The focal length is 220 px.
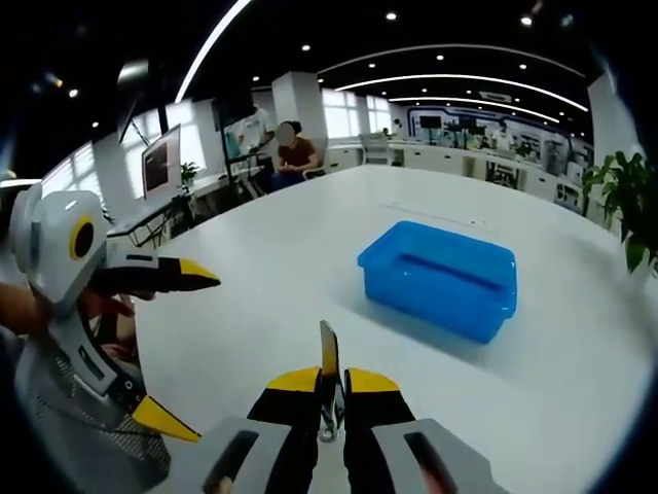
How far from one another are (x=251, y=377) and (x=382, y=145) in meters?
2.867

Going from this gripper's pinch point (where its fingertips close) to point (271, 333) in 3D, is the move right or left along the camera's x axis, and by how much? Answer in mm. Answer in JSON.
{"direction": "left", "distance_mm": 69}

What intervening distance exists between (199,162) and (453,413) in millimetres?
4794

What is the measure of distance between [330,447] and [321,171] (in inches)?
87.25

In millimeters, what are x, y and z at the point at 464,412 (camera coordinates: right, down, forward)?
(107, 122, 119)

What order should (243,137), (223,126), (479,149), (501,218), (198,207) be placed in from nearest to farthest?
(501,218), (223,126), (243,137), (198,207), (479,149)

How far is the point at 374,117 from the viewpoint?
4.737 meters

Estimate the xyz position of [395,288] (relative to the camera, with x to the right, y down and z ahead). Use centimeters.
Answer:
(6.5, 2.8, 21.4)

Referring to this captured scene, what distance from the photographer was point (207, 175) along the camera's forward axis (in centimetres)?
365.7

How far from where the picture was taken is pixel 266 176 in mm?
2057

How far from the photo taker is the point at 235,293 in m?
0.285

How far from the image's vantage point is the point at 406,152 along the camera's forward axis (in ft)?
7.497

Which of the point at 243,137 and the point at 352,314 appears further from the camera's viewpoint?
the point at 243,137

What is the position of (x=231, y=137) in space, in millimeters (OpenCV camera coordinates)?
(-842, -1047, 1484)

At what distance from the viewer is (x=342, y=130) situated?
4.597 metres

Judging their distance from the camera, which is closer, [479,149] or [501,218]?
[501,218]

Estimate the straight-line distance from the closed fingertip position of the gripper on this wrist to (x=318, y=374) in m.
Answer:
0.035

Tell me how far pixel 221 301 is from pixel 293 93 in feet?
13.945

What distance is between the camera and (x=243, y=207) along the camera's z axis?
0.673 meters

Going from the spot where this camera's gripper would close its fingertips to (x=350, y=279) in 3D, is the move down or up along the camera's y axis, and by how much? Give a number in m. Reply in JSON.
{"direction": "up", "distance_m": 0.038}

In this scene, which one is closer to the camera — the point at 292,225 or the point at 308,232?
the point at 308,232

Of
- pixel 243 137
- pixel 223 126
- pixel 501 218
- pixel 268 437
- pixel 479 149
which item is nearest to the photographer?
pixel 268 437

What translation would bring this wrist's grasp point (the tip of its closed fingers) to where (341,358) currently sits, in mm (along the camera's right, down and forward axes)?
(6, 28, 62)

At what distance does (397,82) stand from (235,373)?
5.849 m

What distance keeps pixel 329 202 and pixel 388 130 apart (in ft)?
18.218

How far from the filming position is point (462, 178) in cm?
74.2

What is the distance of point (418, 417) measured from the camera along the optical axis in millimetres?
127
